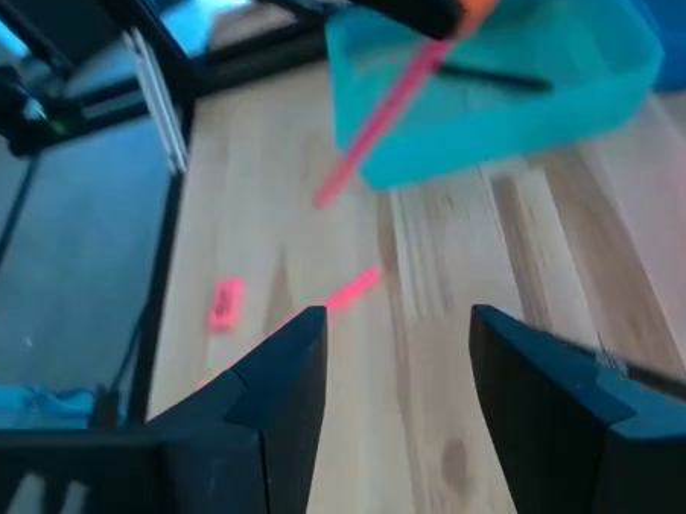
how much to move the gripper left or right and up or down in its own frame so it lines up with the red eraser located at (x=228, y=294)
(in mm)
In the gripper frame, pointing the fingers straight at the red eraser located at (x=228, y=294) calls for a shift of 129 mm left and 146 mm down.
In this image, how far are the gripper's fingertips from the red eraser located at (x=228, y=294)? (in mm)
Measured at the fingertips, my distance to the red eraser located at (x=228, y=294) is 363 mm.
